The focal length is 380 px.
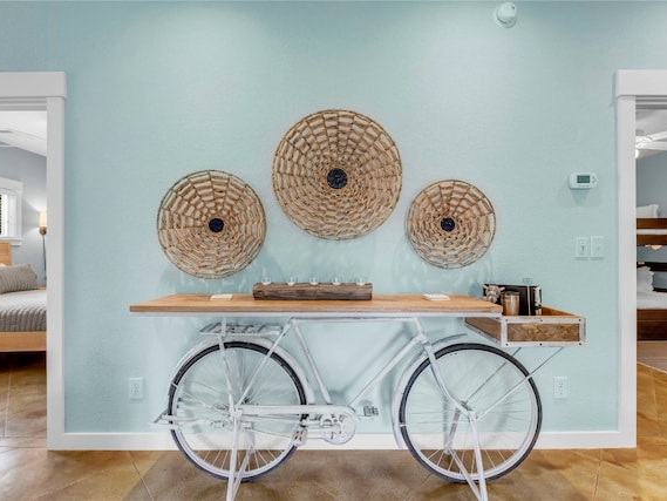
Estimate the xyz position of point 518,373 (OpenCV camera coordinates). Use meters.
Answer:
(0.98, 0.65, 2.06)

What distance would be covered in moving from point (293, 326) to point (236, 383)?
52 cm

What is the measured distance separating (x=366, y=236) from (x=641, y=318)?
394 cm

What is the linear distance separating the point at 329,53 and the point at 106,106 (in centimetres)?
122

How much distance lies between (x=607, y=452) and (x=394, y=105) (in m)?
2.12

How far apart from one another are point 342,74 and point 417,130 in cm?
50

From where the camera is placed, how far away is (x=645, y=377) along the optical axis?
315cm

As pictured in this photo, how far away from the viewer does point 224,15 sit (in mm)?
2025

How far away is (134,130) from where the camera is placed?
2.02 m

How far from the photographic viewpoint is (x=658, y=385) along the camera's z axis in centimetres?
298

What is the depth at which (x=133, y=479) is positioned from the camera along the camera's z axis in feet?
5.79

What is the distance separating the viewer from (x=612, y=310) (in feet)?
6.78

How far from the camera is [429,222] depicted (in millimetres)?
2001

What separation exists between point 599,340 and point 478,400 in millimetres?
717

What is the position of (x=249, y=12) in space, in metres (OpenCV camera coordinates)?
(-0.45, -1.26, 2.03)

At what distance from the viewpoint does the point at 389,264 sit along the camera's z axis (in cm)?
204

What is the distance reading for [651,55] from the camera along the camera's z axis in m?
2.07

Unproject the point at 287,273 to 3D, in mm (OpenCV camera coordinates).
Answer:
(-243, 123, 2027)
